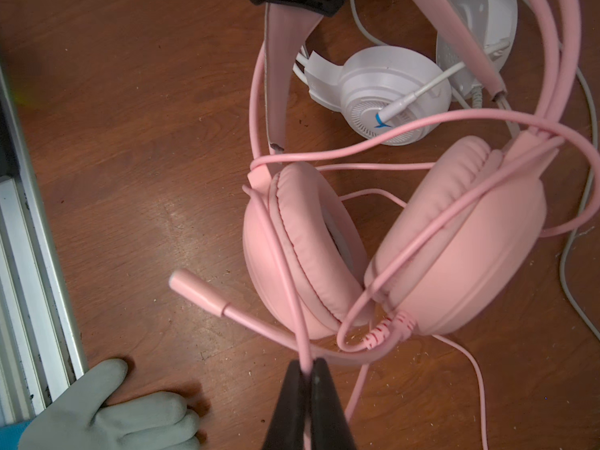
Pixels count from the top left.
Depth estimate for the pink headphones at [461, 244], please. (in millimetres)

108 millimetres.

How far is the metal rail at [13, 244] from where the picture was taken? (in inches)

12.0 inches.

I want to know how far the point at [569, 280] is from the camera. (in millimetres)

273 millimetres.

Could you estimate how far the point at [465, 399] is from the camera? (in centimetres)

27.1 centimetres.

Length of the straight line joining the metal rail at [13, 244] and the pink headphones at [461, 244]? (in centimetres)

42.9 centimetres.

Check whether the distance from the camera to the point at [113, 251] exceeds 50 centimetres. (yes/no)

No.

